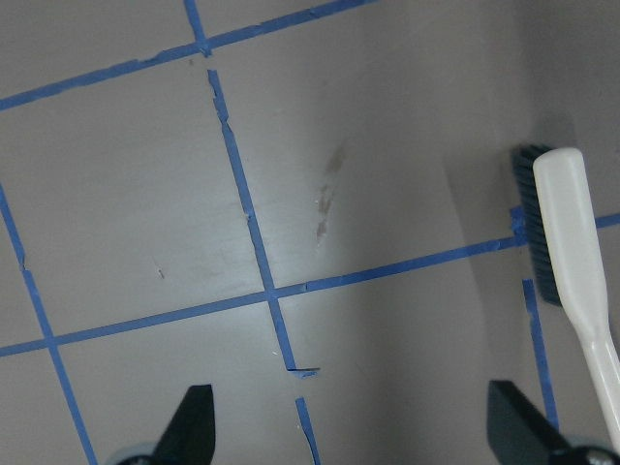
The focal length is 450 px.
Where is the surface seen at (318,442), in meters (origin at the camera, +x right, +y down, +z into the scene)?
(0.006, 0.215, 0.464)

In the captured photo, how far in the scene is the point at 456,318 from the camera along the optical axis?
0.431 meters

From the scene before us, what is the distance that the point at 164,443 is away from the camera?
11.1cm

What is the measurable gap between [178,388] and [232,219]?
0.619ft

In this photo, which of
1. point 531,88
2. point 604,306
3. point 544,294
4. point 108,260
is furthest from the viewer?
point 108,260

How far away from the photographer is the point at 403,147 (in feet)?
1.341

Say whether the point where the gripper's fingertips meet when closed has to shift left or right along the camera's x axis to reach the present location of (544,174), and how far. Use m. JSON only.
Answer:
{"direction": "right", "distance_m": 0.170}

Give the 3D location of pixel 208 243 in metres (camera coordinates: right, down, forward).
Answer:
(-0.101, 0.009, 0.437)

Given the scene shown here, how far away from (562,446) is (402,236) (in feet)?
1.039

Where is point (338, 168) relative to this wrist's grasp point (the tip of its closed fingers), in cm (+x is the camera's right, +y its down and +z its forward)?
(1.2, -11.9, 25.6)

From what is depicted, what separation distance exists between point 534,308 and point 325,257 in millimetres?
203

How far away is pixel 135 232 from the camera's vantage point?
1.447 ft

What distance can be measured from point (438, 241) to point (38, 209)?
39.1cm

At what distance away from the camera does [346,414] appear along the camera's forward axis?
17.97 inches

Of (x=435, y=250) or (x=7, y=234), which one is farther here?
(x=7, y=234)

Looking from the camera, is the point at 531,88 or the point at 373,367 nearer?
the point at 531,88

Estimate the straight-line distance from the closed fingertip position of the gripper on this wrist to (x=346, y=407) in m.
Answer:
0.319

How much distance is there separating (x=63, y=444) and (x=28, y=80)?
1.245ft

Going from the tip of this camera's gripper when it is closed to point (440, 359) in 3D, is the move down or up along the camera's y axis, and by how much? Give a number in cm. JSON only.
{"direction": "down", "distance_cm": 6.5}

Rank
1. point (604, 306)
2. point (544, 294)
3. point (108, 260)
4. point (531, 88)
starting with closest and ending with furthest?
1. point (604, 306)
2. point (531, 88)
3. point (544, 294)
4. point (108, 260)

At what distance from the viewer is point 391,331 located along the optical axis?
439 mm

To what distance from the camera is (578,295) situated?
14.50 inches

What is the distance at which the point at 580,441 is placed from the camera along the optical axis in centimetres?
44.3

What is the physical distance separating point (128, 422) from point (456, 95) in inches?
18.28

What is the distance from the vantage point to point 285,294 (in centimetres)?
44.0

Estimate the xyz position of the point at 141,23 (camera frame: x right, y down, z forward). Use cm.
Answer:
(-15.5, -19.1, 40.7)

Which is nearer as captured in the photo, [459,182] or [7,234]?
[459,182]
